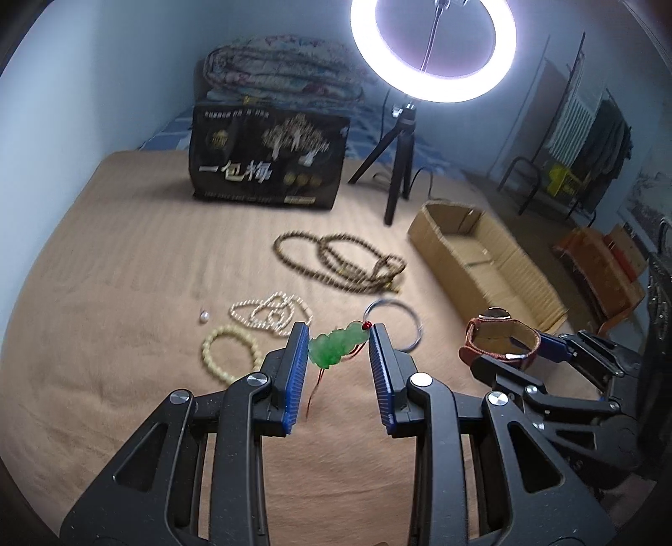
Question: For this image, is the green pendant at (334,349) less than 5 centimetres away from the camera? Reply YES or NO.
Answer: NO.

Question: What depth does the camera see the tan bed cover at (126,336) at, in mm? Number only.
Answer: 196

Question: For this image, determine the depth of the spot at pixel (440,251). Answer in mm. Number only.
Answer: 332

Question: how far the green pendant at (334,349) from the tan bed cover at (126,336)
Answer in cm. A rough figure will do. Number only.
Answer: 23

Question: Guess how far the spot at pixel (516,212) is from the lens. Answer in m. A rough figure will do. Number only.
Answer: 1.59

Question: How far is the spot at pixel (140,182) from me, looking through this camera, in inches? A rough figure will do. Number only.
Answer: 14

